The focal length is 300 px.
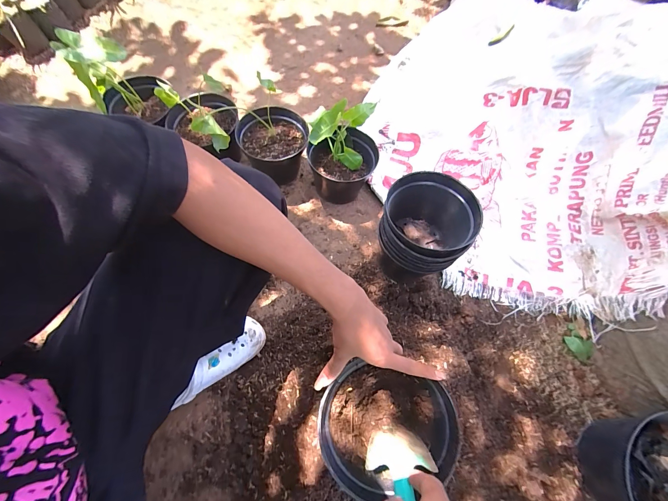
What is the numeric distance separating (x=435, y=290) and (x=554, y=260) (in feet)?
0.967

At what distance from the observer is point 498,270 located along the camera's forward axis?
0.746 metres

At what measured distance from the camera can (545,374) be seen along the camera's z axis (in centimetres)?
64.6

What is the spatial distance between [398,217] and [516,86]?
1.732ft

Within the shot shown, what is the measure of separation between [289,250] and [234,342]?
1.202 feet

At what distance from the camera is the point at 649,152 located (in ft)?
2.117

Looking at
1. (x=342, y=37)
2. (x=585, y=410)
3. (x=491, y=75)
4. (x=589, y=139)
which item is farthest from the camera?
(x=342, y=37)

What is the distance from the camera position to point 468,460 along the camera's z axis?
0.514 meters

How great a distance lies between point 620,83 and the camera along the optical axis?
2.280 ft

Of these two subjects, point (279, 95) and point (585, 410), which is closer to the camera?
point (585, 410)

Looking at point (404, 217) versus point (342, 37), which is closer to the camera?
point (404, 217)

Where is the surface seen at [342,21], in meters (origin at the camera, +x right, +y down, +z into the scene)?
(0.036, -0.934, 1.211)

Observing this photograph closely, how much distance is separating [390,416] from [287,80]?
1.039 metres

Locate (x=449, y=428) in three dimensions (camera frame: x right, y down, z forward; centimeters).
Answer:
(15.2, 23.4, 39.1)

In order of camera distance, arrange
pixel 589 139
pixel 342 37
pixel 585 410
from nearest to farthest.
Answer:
pixel 585 410, pixel 589 139, pixel 342 37

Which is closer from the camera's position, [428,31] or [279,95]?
[279,95]

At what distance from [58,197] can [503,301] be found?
804mm

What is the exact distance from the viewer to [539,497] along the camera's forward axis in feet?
1.812

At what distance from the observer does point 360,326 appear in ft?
1.158

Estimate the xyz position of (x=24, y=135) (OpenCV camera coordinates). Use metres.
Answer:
(-0.199, -0.074, 0.190)

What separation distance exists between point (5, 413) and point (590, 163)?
1.087 m

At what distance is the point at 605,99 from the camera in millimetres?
718

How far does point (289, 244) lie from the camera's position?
12.42 inches
